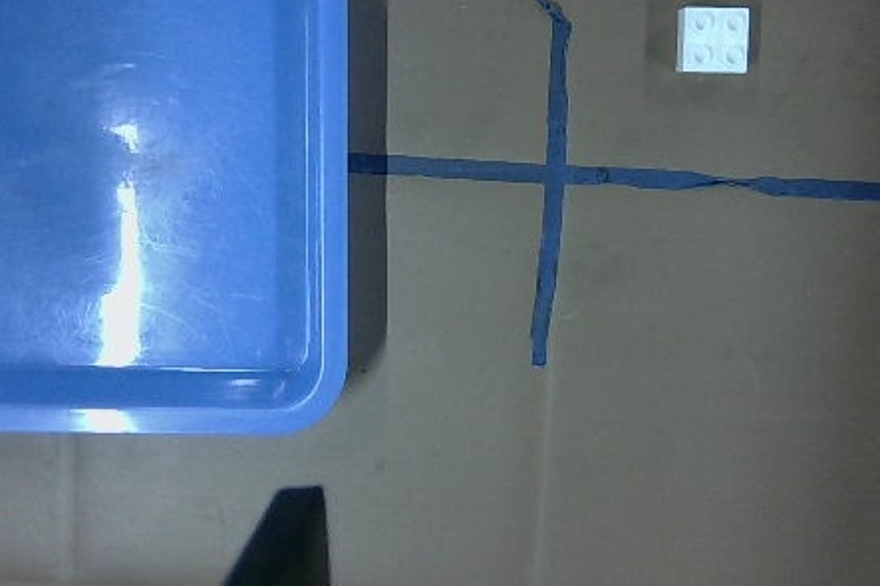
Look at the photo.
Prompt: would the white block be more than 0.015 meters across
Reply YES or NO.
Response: YES

